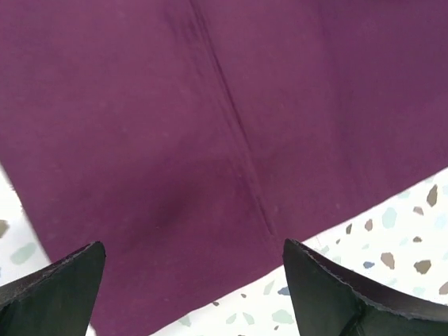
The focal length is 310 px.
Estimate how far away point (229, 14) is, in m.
0.229
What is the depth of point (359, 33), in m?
0.254
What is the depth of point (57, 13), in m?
0.207
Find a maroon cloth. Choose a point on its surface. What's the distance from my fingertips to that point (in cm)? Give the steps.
Where the fingertips would meet: at (194, 244), depth ≈ 14.8 cm
Maroon cloth: at (187, 134), depth ≈ 23.8 cm
Ahead = object depth - fingertip depth = 23.8 - 14.8 = 9.0 cm
Right of the fingertips ≈ -1.0 cm
Down from the fingertips ≈ -6.9 cm
Total distance = √(ahead² + right² + down²) = √(9.0² + (-1.0)² + (-6.9)²) = 11.4 cm
